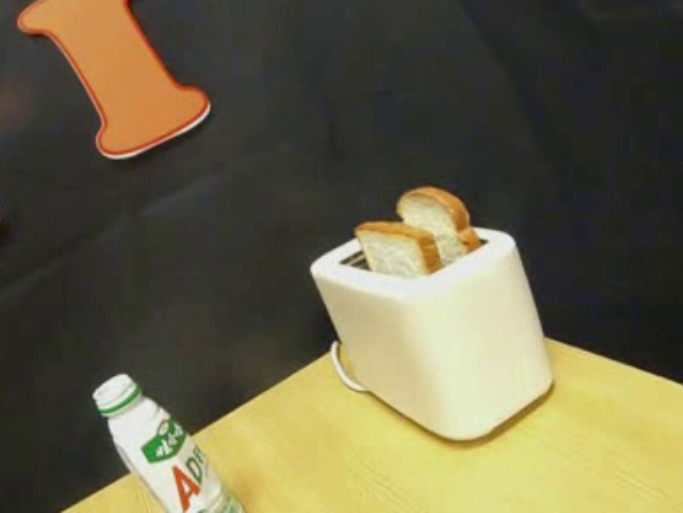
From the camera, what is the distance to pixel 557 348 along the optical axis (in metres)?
0.548

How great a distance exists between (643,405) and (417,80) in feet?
1.999

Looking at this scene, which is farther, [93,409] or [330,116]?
[330,116]

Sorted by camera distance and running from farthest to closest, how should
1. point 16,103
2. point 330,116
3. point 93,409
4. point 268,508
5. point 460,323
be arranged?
1. point 330,116
2. point 93,409
3. point 16,103
4. point 268,508
5. point 460,323

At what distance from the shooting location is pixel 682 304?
0.772m

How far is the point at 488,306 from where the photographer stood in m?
0.417

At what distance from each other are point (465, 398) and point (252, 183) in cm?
45.5

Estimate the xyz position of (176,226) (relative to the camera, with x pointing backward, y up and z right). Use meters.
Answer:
(-0.722, 0.049, -0.210)

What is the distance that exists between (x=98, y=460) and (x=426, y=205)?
0.607 meters

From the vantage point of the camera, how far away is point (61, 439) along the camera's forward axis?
681 millimetres

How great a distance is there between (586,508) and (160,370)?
22.86 inches

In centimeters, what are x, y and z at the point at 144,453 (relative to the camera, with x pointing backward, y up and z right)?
(-40.3, -17.4, -15.3)

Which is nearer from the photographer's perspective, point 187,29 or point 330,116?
point 187,29

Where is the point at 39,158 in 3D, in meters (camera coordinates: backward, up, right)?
(-0.643, 0.159, -0.366)

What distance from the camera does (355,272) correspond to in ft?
1.581

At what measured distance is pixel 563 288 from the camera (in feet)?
3.099

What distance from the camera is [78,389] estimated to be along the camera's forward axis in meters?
0.688

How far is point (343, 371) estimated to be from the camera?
68.6cm

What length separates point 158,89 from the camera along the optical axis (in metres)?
0.696

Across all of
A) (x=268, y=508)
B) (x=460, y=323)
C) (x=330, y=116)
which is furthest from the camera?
(x=330, y=116)

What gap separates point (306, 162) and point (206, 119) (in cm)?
14.9

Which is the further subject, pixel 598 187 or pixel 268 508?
pixel 598 187

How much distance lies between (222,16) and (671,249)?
72.4 cm
